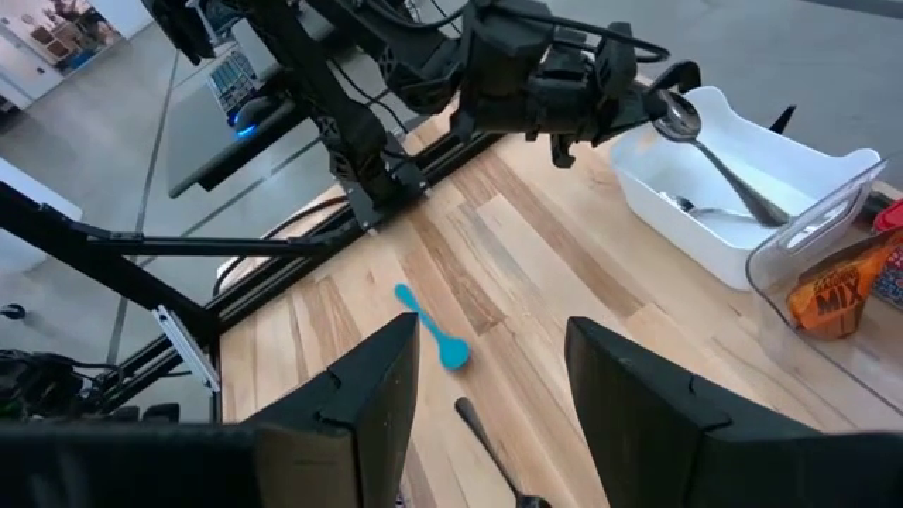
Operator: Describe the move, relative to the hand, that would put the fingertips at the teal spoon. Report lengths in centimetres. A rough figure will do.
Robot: 1 cm left, 22 cm down, 36 cm forward
